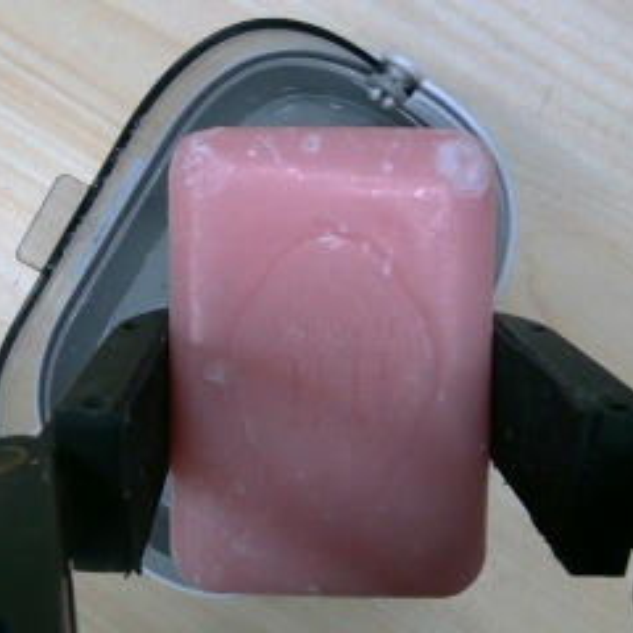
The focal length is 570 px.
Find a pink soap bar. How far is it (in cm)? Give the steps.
Pixel: (333, 217)
Endpoints: (332, 130), (332, 594)
Apparent size = 594 - 130 = 464 px
Real size ≈ 7.0 cm
Distance from the camera = focal length · real size / apparent size = 570 · 7.0 / 464 = 8.6 cm
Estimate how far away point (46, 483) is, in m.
0.064
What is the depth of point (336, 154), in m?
0.082
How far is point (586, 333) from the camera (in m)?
0.169
